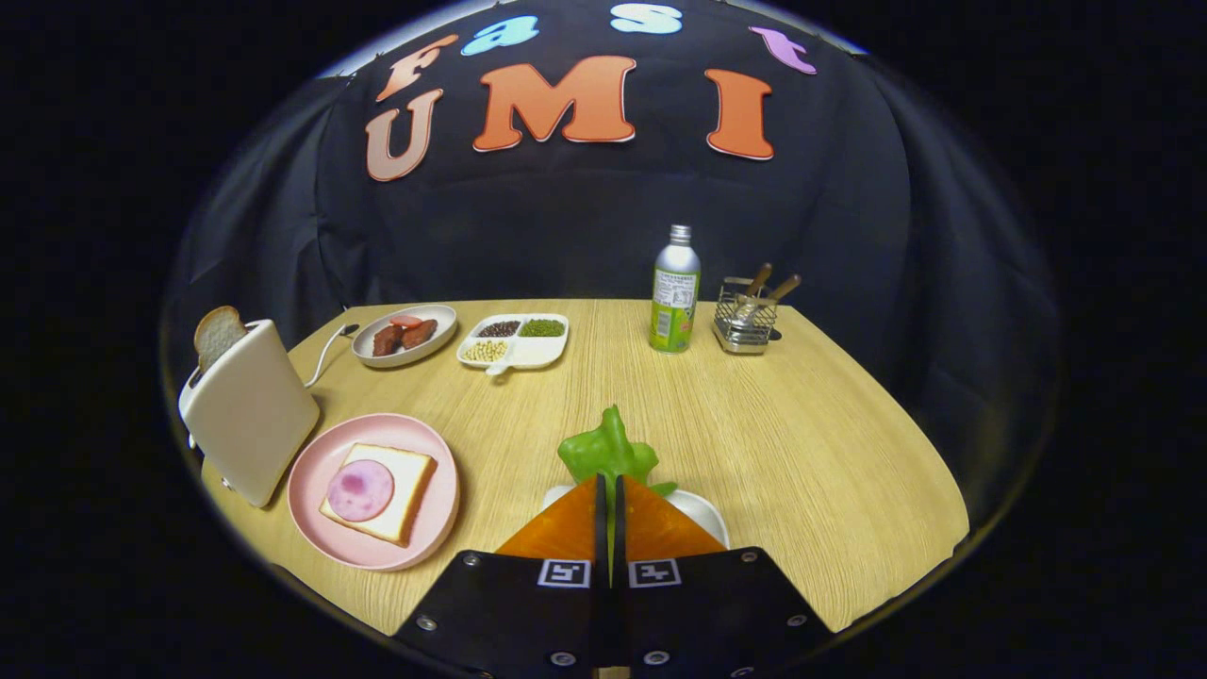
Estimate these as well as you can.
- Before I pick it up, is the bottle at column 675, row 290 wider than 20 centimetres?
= No
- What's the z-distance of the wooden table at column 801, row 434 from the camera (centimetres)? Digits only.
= 29.0
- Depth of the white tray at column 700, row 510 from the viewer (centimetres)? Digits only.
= 20.1
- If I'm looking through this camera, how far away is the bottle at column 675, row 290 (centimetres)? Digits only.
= 39.9
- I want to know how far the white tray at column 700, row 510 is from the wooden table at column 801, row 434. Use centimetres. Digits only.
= 17.4
